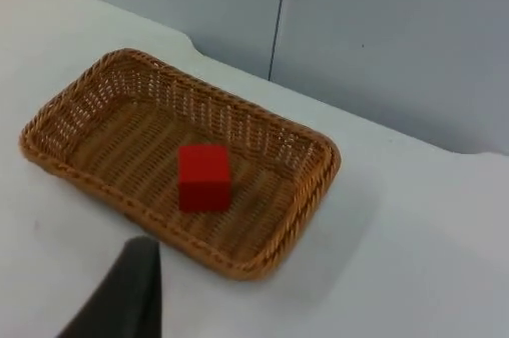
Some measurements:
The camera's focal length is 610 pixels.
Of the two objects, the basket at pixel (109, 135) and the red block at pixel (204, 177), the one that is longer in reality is the basket.
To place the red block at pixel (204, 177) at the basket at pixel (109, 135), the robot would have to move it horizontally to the left in the image.
